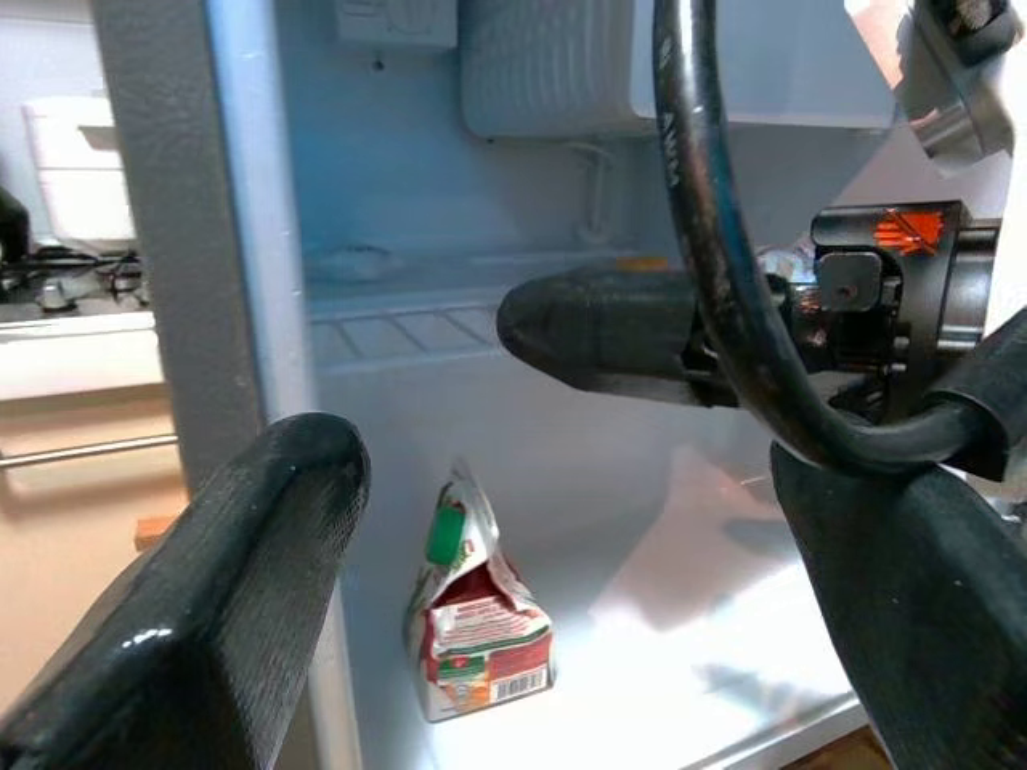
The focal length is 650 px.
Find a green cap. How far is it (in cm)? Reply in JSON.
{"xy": [446, 528], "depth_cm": 34.2}
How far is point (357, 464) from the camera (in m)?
0.096
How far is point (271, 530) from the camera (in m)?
0.069
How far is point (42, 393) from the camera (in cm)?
51.8
